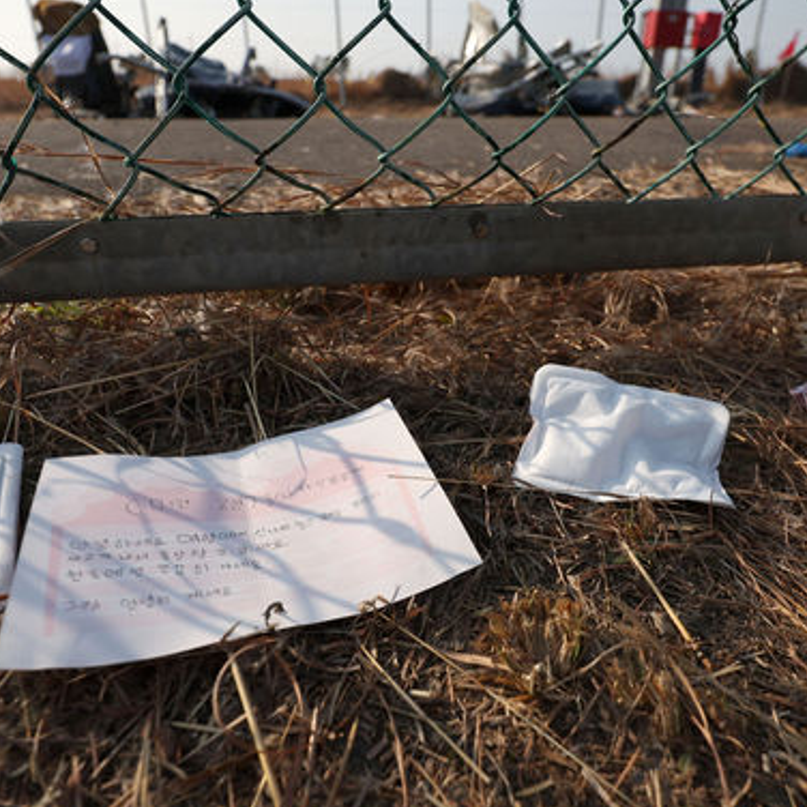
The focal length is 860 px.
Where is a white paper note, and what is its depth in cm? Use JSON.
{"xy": [226, 544], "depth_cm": 38.2}
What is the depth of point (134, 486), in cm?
40.4
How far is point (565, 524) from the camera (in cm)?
39.3
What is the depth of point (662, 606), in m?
0.356
